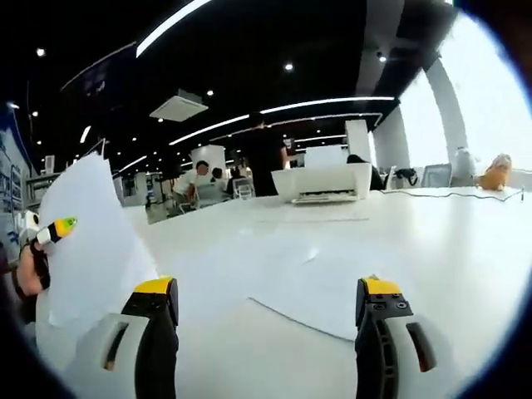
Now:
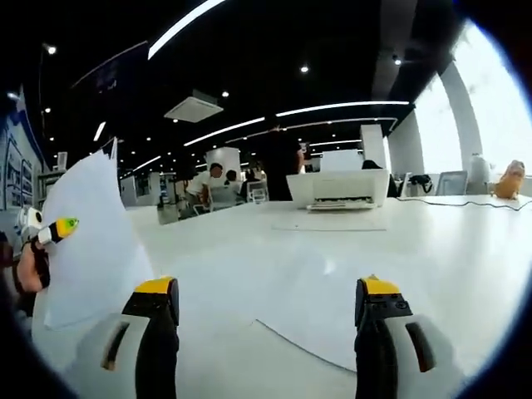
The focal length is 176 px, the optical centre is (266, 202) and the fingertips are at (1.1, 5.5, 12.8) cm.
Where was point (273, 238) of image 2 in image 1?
[262, 232]
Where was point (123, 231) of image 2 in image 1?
[121, 229]
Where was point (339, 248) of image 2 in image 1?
[325, 239]
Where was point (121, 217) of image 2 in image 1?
[119, 215]
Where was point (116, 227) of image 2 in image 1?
[114, 225]
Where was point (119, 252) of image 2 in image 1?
[118, 250]
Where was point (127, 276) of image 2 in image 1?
[128, 272]
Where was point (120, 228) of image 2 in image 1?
[119, 226]
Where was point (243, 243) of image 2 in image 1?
[233, 236]
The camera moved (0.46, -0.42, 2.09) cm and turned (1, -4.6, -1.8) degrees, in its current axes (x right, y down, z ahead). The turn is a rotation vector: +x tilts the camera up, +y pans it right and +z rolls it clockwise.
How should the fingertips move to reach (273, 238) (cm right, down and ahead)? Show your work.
In image 1: (262, 232)
Lens distortion: small
Corrected for the turn = (262, 232) rotated by (-1, 4.6, 1.8) degrees = (275, 235)
Disparity in y = 235 − 238 = -3 px, too small to triangulate
Depth ≈ 38.6 cm
Right of the camera ≈ 1.7 cm
Down from the camera ≈ 8.0 cm
From the fingertips = (right, down, depth) − fingertips = (1.7, 8.0, 38.6) − (1.1, 5.5, 12.8) = (0.6, 2.5, 25.8) cm
If I closed now, would that point be between the fingertips? no
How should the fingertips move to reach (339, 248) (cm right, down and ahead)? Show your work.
In image 1: (325, 239)
Lens distortion: small
Corrected for the turn = (325, 239) rotated by (-1, 4.6, 1.8) degrees = (340, 246)
Disparity in y = 246 − 248 = -2 px, too small to triangulate
Depth ≈ 27.8 cm
Right of the camera ≈ 12.7 cm
Down from the camera ≈ 8.1 cm
From the fingertips = (right, down, depth) − fingertips = (12.7, 8.1, 27.8) − (1.1, 5.5, 12.8) = (11.6, 2.6, 15.0) cm
If I closed now, would that point be between the fingertips? no
